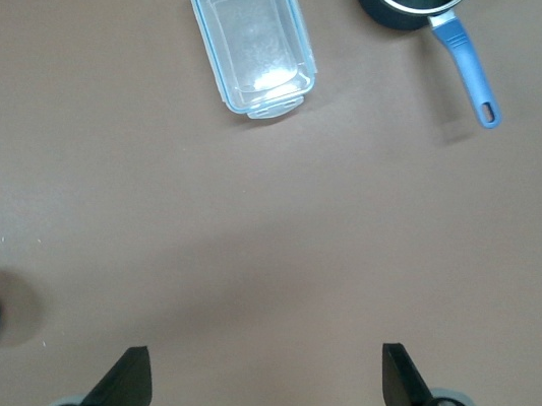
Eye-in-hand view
depth of pixel (476, 133)
Report lengths in inches. Roughly is fine. Don't use digits.
twenty-four inches

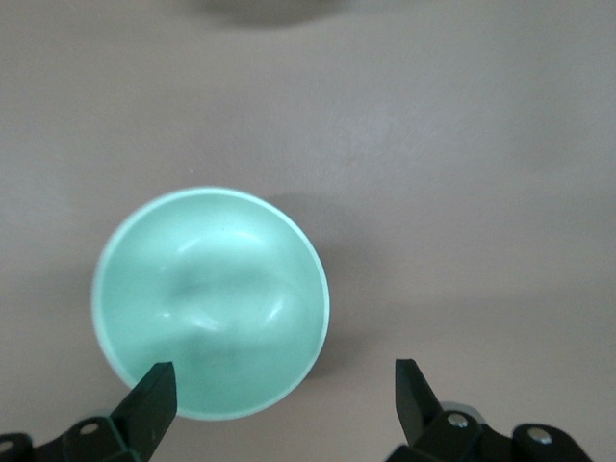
depth of pixel (363, 169)
Report lengths in inches. Roughly is fine. Don't use digits.
ten inches

